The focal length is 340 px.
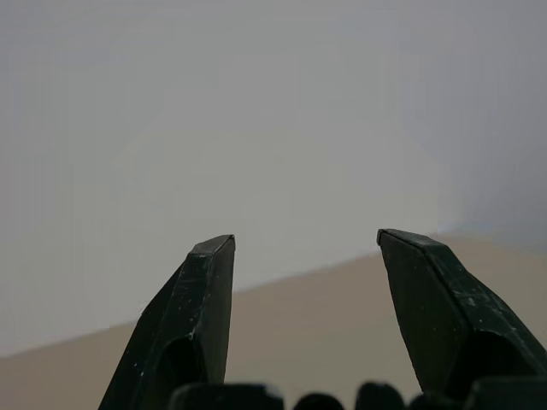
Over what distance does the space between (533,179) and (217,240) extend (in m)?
1.078

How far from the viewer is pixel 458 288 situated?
0.215 ft

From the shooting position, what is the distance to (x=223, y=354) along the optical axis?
7.9 cm

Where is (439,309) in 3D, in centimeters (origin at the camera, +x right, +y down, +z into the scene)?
(3.3, 2.0, 6.7)

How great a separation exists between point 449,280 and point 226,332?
0.180 ft

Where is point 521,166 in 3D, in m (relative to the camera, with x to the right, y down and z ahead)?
(0.653, -0.108, 0.870)

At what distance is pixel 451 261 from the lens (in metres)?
0.072

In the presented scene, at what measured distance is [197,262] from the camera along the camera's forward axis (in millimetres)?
74

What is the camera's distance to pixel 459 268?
0.229 ft

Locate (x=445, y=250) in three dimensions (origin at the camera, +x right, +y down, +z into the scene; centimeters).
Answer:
(3.9, 1.0, 7.5)

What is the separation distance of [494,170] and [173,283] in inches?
38.19

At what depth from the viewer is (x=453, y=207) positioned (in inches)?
31.85

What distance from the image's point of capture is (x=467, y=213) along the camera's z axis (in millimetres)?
829

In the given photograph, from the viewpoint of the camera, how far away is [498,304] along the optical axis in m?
0.063

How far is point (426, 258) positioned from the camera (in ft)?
0.242
